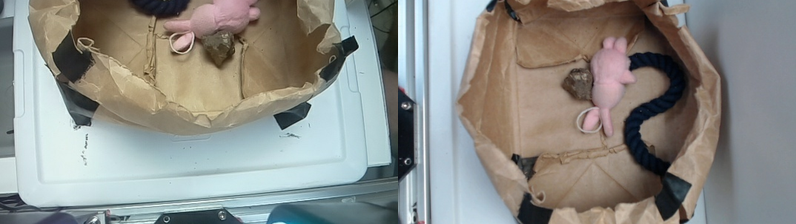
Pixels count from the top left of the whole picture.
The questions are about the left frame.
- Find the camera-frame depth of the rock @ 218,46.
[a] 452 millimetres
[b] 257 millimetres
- [b] 257 millimetres
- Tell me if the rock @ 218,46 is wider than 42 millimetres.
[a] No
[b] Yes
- [a] No
